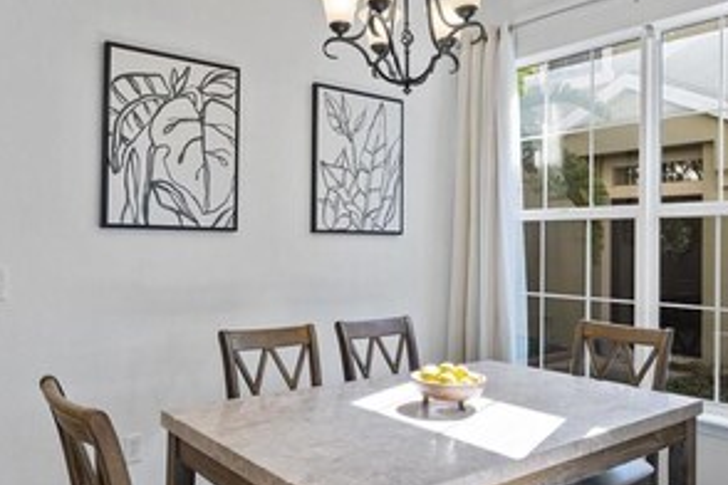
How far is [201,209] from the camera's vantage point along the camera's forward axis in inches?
115

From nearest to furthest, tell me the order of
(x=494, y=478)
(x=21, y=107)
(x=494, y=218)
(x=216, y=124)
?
(x=494, y=478)
(x=21, y=107)
(x=216, y=124)
(x=494, y=218)

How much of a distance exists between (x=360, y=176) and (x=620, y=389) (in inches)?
65.5

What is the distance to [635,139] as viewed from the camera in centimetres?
333

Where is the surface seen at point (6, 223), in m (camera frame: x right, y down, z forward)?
(-1.30, -0.07, 2.46)

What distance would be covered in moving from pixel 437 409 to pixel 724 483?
1.64 m

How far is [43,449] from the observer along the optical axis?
256 cm

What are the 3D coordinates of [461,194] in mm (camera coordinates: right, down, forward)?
(544, -274, 3855)

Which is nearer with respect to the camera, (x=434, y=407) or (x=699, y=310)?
(x=434, y=407)

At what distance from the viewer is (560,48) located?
11.7 ft

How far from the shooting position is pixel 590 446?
1.82 meters

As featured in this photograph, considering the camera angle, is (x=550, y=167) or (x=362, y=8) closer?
(x=362, y=8)

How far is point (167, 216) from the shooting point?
2828 millimetres

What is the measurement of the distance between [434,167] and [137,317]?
1.89 meters

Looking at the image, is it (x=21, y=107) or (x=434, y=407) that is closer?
(x=434, y=407)

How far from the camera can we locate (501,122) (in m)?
3.69

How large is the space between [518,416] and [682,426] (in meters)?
0.59

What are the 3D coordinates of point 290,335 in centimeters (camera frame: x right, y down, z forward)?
(-27, 34, 254)

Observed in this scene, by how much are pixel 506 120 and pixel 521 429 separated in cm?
217

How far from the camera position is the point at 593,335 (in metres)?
2.79

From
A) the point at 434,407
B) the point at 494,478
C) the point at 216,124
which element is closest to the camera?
the point at 494,478

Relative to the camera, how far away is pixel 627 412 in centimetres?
210

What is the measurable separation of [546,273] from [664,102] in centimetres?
106
